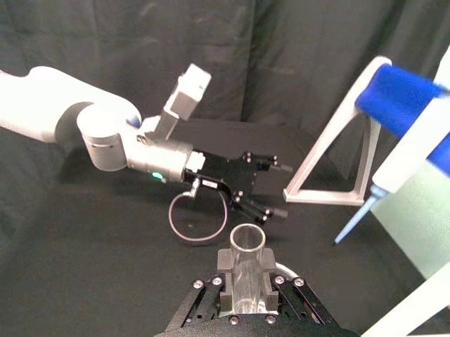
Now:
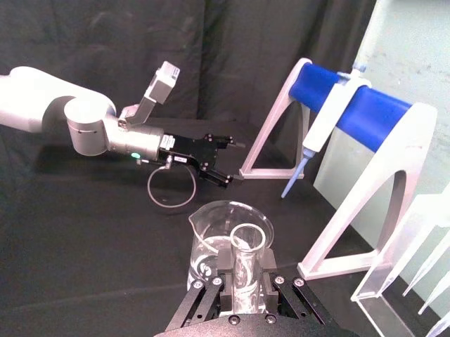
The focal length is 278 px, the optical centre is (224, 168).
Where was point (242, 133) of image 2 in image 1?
[290, 140]
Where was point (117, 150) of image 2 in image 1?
[136, 168]
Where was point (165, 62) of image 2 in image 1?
[192, 67]
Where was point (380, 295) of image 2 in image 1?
out of view
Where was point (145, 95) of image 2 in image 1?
[165, 108]
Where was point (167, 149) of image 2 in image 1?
[194, 172]
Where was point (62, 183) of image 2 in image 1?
[82, 196]
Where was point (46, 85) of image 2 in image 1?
[64, 88]
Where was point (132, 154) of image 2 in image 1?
[153, 173]
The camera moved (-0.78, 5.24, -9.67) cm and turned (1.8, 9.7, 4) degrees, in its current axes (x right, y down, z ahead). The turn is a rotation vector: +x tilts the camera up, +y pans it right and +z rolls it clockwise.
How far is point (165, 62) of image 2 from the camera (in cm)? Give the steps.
In image 1: (192, 67)
Lens distortion: small
Corrected for the turn = (192, 67) rotated by (-1.8, -9.7, -4) degrees = (137, 77)
Disparity in x = 137 - 165 = -28 px
Pixels from centre = 137 - 224 = -87 px
Depth = (focal length × move right - pixels from centre × move ahead) / disparity = (278 × (-0.78) - (-87) × (-9.67)) / (-28) = (-216.84 - 841.29) / (-28) = -1058.13 / (-28) = 37.8 cm
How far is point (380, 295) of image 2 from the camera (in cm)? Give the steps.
In image 1: out of view, so can't triangulate
Depth ≈ 40.4 cm
